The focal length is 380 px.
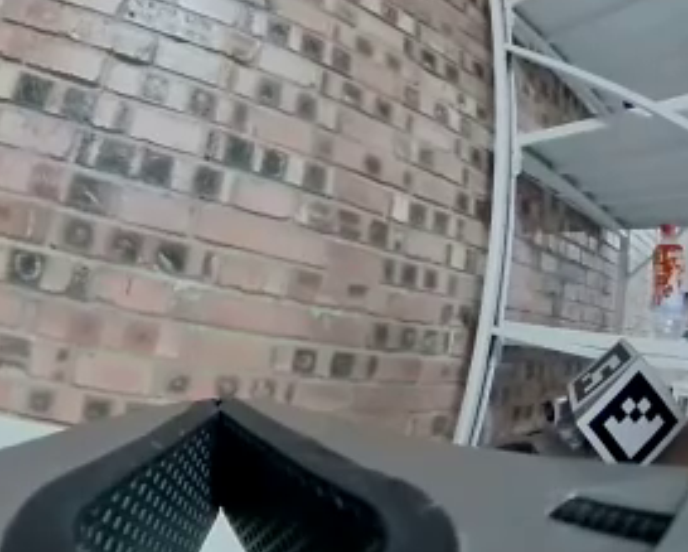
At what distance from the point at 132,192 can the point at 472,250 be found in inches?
29.65

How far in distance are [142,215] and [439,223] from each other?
0.613m

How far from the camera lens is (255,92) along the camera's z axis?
1.853 feet

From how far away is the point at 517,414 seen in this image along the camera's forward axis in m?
1.192

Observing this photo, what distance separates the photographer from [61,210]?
1.318 feet

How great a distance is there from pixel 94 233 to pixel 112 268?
0.179ft

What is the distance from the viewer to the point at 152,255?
1.572 ft

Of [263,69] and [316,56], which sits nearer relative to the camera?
[263,69]

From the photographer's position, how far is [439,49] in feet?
2.833

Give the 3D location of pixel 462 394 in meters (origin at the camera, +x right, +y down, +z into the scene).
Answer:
(0.279, 0.275, 0.922)

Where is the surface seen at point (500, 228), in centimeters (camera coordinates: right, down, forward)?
(40.1, -11.1, 99.2)

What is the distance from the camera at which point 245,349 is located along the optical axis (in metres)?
0.568

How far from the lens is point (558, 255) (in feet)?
4.374

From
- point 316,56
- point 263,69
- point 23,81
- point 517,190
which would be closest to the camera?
point 23,81

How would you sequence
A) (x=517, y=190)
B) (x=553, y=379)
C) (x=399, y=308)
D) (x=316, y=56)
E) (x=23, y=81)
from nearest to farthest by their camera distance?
(x=23, y=81), (x=316, y=56), (x=399, y=308), (x=517, y=190), (x=553, y=379)

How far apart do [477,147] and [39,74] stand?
0.951 m

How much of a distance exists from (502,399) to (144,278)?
1032 mm

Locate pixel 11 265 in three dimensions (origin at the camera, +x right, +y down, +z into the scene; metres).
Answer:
(-0.417, 0.006, 0.368)

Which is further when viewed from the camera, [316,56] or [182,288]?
[316,56]

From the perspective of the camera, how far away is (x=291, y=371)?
62.0cm

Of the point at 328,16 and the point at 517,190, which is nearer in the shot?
the point at 328,16

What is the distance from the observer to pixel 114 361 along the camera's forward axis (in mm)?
456

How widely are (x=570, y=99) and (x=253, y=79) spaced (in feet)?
4.798
